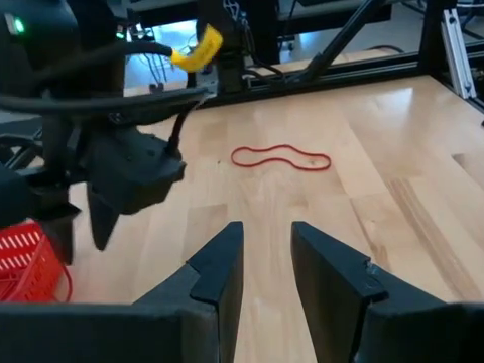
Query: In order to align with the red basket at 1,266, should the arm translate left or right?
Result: left
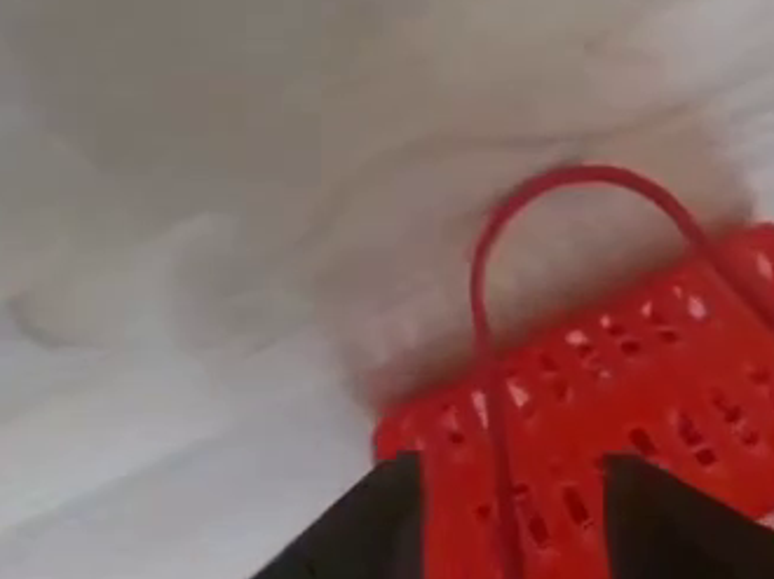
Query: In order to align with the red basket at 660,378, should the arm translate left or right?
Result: right
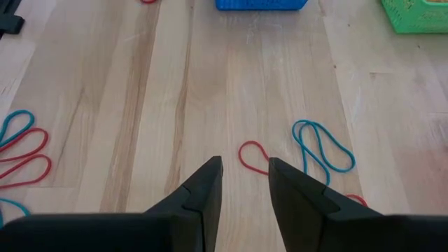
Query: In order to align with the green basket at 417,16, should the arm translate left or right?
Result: right
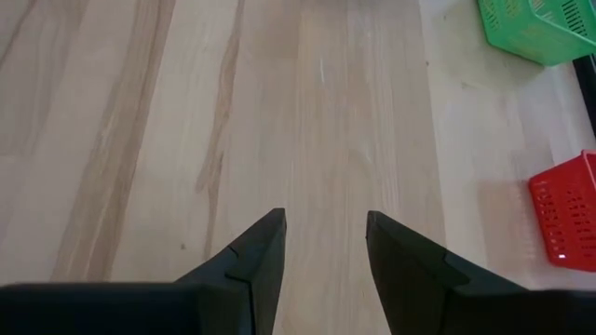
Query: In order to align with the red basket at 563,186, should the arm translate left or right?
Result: right
